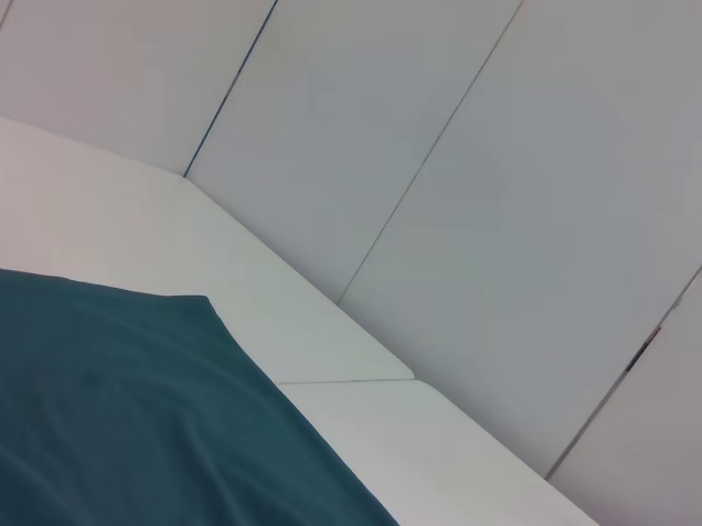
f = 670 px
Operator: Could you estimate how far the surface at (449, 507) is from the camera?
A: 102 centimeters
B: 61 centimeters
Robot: B
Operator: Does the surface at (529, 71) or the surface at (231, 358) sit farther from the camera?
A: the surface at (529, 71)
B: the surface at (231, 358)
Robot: A
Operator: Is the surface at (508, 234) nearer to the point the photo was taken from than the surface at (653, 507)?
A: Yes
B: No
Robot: B
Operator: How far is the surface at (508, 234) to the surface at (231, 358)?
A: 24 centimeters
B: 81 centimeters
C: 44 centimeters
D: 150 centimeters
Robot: C
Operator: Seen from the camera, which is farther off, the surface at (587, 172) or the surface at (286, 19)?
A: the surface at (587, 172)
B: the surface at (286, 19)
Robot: B
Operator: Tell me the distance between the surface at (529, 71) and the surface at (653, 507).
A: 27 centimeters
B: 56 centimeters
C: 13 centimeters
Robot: B
